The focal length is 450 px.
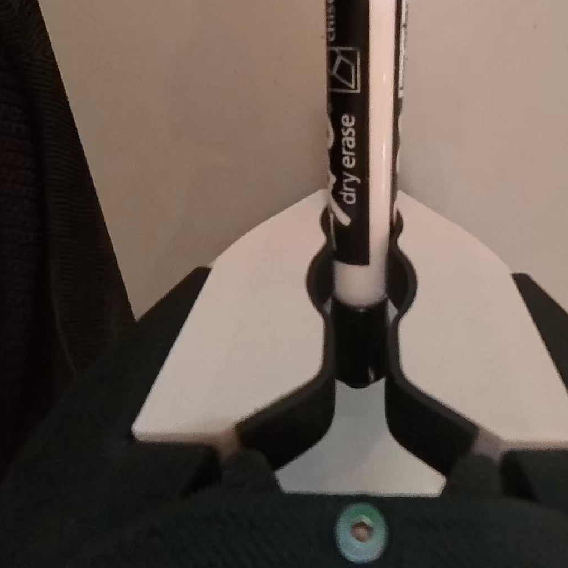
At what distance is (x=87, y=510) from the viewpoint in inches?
2.58

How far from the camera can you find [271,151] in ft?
0.490

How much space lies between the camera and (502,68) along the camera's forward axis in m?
0.127

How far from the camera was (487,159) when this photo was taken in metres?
0.137

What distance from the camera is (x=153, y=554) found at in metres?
0.056

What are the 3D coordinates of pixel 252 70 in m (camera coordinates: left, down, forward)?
(0.009, -0.071, 0.142)

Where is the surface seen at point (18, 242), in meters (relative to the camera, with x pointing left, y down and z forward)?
(0.101, -0.021, 0.199)

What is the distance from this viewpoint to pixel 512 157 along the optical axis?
0.135m

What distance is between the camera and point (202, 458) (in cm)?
6.9

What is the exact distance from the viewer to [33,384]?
22.8 centimetres

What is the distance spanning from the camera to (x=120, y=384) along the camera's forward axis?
0.080m
